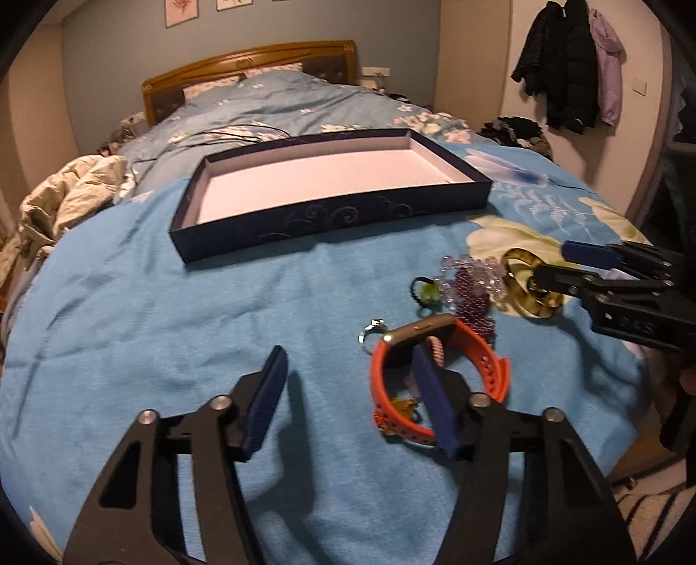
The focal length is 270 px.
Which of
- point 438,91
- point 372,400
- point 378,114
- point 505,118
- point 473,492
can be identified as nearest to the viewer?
point 473,492

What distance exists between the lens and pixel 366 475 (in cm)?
9.6

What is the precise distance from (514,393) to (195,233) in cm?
23.8

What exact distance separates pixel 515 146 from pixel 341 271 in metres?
1.69

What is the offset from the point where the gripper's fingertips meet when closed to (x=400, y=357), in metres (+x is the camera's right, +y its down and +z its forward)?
(0.026, 0.004, -0.002)

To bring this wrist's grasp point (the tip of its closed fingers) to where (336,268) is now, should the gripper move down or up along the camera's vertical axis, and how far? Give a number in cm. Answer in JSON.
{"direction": "up", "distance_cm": 4.3}

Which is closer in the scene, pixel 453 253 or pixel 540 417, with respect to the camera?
pixel 540 417

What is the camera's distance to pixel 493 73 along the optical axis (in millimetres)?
1352

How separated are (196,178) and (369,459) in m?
0.31

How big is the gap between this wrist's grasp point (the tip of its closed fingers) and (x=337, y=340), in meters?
0.02

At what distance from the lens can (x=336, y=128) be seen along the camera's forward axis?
824 mm

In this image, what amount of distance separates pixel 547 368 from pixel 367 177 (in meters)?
0.26

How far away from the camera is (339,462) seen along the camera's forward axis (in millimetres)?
100

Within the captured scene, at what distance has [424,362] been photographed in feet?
0.33

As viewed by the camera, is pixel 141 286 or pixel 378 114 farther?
pixel 378 114

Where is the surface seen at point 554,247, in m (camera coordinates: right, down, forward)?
(0.204, -0.033, 0.207)

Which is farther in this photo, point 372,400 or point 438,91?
point 438,91

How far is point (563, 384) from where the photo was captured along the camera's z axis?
0.12 m

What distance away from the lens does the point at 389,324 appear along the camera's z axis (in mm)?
155

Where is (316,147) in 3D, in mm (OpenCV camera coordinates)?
(-45, -181, 330)

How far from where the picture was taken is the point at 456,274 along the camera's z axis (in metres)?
0.17

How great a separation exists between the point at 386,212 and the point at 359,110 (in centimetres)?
102.3

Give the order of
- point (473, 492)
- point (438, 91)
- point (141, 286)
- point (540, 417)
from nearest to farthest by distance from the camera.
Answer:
point (473, 492) → point (540, 417) → point (141, 286) → point (438, 91)

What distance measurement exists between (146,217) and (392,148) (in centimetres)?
34.5

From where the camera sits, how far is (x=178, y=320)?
0.15m

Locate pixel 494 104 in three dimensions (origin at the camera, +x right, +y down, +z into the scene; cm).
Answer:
(112.2, -136.3, 150.5)

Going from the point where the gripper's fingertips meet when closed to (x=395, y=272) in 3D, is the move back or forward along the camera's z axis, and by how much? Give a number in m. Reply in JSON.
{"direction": "forward", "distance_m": 0.054}
